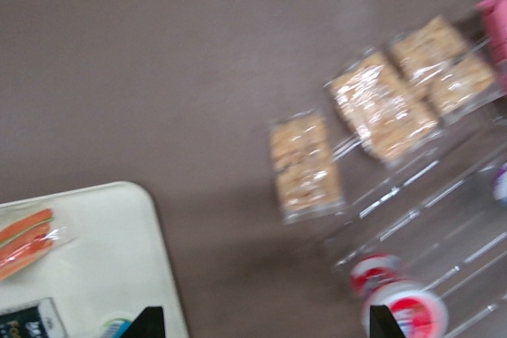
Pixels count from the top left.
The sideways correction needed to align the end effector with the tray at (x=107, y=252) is 214 mm left.
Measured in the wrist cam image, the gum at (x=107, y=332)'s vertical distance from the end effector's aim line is 147 mm down.
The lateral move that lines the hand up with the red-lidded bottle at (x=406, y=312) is 94 mm right.
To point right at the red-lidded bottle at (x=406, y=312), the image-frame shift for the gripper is down.
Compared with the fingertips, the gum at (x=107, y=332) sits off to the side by 210 mm left.
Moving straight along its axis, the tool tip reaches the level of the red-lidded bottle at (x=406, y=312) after 99 mm.
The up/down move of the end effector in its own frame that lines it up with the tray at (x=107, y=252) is 56 mm down.
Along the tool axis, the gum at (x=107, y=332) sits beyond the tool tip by 236 mm.
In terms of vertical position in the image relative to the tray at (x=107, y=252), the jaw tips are further down.
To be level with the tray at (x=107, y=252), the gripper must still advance 256 mm.
